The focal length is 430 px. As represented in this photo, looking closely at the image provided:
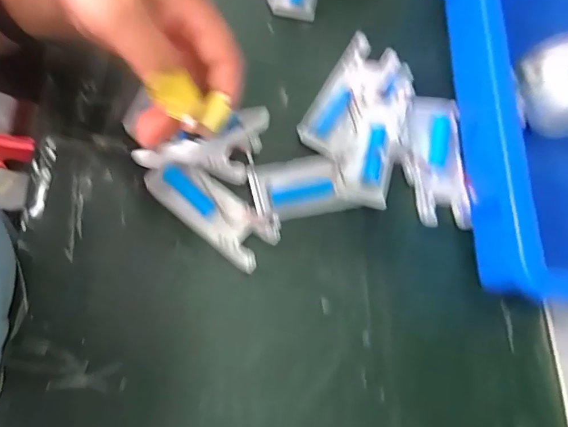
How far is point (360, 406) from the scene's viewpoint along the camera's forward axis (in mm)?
308

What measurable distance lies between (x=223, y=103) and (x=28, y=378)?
0.228m

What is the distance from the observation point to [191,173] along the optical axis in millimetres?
333

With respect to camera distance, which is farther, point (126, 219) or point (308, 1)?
point (308, 1)

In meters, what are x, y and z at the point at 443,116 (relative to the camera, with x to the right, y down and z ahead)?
(0.133, -0.082, 0.394)

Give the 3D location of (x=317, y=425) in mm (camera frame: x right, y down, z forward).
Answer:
(23, 148, 299)

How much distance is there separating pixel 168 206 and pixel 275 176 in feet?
0.295

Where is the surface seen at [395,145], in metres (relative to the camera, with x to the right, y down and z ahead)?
(0.089, -0.055, 0.371)

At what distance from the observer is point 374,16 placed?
0.447 meters

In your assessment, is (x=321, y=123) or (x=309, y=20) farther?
(x=309, y=20)

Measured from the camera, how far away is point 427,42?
44.4 cm

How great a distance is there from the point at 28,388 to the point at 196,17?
0.260 meters

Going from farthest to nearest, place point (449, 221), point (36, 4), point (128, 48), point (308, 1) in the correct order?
point (308, 1) > point (449, 221) > point (36, 4) > point (128, 48)

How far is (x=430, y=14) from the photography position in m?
0.442

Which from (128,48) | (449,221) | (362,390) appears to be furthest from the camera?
(449,221)

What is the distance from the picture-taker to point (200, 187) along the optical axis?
1.086 feet

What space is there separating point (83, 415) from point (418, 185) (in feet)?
1.014

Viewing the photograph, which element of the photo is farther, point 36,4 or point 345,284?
point 345,284

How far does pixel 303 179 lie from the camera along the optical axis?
35.4cm

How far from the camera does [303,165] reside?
14.16 inches

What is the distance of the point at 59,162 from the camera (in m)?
0.325

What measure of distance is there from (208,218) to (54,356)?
0.491 ft

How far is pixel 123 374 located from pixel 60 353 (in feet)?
0.154
